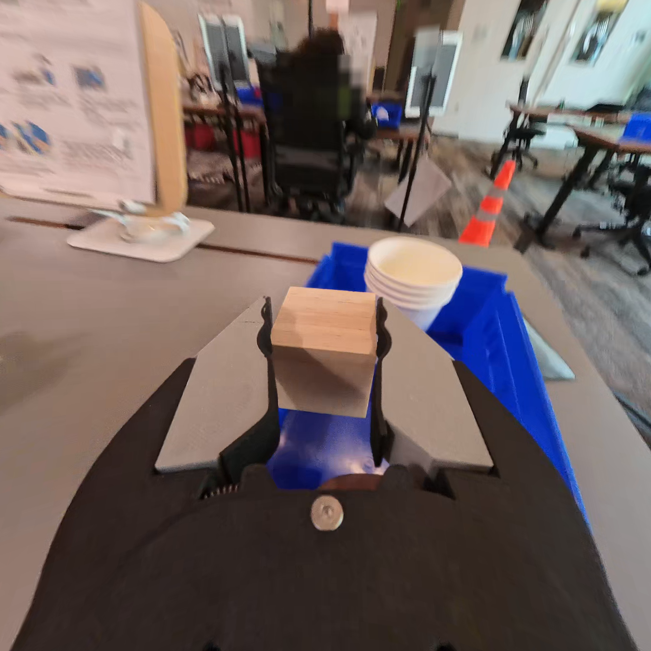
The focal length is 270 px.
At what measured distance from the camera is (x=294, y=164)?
5.604 feet

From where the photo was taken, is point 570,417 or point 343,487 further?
point 570,417

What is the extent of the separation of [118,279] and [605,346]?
2.084m

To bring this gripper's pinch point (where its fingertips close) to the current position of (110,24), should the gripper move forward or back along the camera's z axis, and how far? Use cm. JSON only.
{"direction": "forward", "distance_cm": 16.6}

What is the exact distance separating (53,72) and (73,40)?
48 mm

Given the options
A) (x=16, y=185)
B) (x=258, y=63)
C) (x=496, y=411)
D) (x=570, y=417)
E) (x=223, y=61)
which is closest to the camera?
(x=496, y=411)

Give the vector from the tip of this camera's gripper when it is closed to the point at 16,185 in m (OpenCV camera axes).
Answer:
(-0.450, -0.190, 0.246)

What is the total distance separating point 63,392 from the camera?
295mm

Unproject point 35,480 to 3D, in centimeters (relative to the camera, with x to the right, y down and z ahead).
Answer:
(-24.8, 13.3, 23.4)

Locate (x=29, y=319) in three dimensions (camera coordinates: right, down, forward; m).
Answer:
(-0.399, -0.008, 0.368)

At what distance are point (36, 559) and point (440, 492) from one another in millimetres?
304

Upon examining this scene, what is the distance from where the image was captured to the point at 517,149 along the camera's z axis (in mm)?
4073

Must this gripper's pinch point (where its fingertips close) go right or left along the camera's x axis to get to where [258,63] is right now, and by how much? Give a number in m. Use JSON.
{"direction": "left", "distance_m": 0.341}

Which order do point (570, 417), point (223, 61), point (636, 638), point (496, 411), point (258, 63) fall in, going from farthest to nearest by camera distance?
point (223, 61)
point (258, 63)
point (570, 417)
point (636, 638)
point (496, 411)

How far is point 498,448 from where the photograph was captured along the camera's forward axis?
65 millimetres

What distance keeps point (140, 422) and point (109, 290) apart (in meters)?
0.461

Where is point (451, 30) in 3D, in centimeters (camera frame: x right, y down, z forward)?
(227.7, -534.2, 493.8)

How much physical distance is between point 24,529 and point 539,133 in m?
5.494

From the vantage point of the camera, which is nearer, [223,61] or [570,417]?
[570,417]

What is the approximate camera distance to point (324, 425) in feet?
0.915

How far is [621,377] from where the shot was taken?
4.259 feet

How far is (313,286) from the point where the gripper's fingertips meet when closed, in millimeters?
148

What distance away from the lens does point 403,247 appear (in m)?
0.286

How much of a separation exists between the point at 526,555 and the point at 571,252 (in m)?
2.989

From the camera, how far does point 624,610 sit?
194mm

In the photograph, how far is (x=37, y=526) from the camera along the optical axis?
0.212 metres

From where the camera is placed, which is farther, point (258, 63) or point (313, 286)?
point (258, 63)
